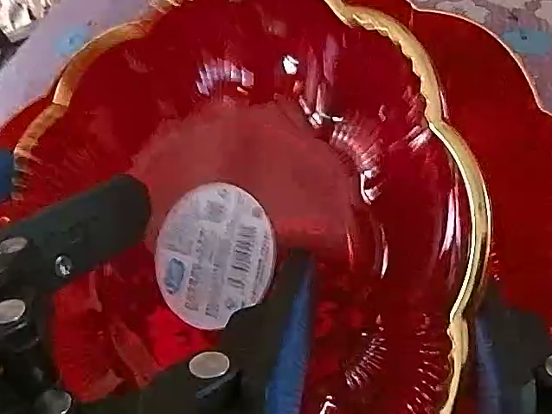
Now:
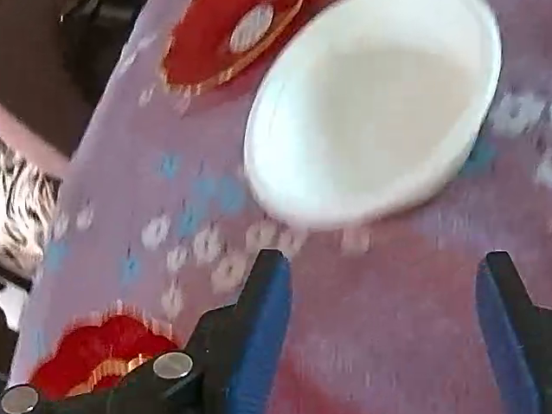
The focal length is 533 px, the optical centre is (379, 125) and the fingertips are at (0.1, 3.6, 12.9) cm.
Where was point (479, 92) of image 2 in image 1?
out of view
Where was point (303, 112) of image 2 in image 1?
out of view
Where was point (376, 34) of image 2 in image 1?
out of view
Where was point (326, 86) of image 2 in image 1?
out of view
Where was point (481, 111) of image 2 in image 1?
out of view
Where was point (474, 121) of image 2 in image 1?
out of view
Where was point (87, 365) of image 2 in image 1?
[209, 52]
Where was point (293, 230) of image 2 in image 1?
out of view
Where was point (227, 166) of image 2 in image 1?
out of view
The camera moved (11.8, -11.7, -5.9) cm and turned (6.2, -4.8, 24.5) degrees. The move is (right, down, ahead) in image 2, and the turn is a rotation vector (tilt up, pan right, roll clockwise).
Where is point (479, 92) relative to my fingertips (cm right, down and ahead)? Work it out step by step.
In image 1: out of view, so can't triangulate
Depth ≈ 20.6 cm
Right of the camera = (x - centre x) × depth / focal length = (479 - 379) × 20.6 / 533 = 3.9 cm
Down from the camera = (y - centre y) × depth / focal length = (92 - 125) × 20.6 / 533 = -1.3 cm
Offset = (right, down, depth) - fingertips = (3.9, -1.3, 20.6) - (0.1, 3.6, 12.9) = (3.8, -4.9, 7.7) cm
If I closed now, would that point be between the fingertips? no
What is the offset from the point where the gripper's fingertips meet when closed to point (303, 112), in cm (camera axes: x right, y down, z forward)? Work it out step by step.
In image 1: out of view, so can't triangulate
Depth ≈ 27.9 cm
Right of the camera = (x - centre x) × depth / focal length = (303 - 379) × 27.9 / 533 = -4.0 cm
Down from the camera = (y - centre y) × depth / focal length = (112 - 125) × 27.9 / 533 = -0.7 cm
Offset = (right, down, depth) - fingertips = (-4.0, -0.7, 27.9) - (0.1, 3.6, 12.9) = (-4.1, -4.3, 15.0) cm
If I closed now, would that point be between the fingertips? no
